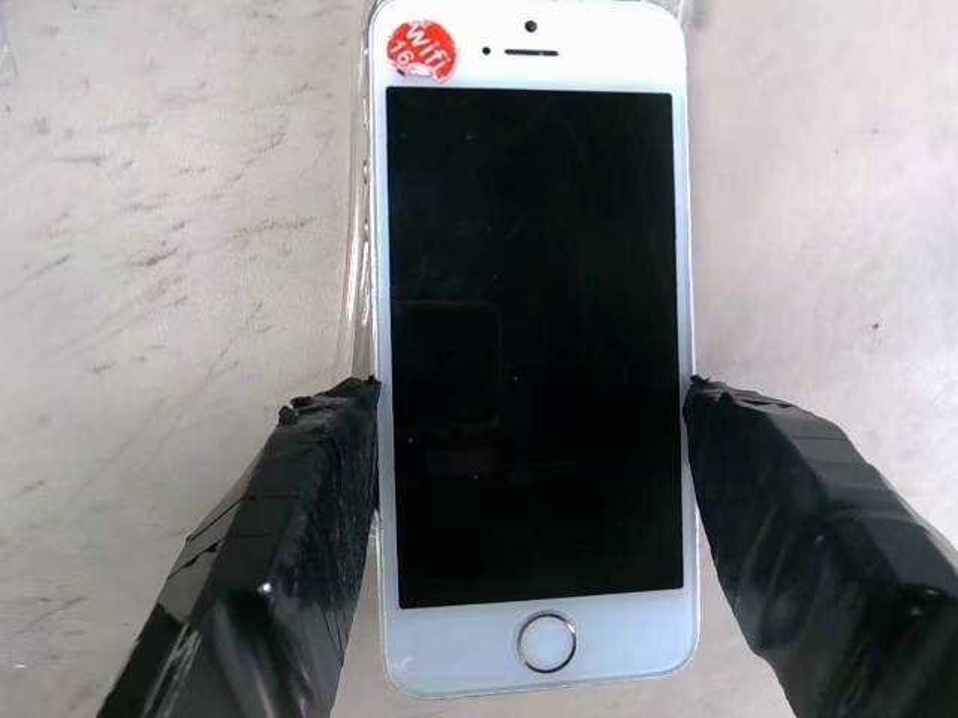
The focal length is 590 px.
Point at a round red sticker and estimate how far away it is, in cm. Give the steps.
Pixel: (421, 50)
Edge pixels: (388, 42), (455, 54)
Size in the image = sqrt((455 - 388)^2 + (54 - 42)^2) = 68 px
Real size: about 1.1 cm
Distance = focal length * real size / size in the image = 590 * 1.1 / 68 = 9.5 cm
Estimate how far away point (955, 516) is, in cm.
12.0
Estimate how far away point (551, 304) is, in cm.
9.9
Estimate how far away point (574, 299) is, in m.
0.099
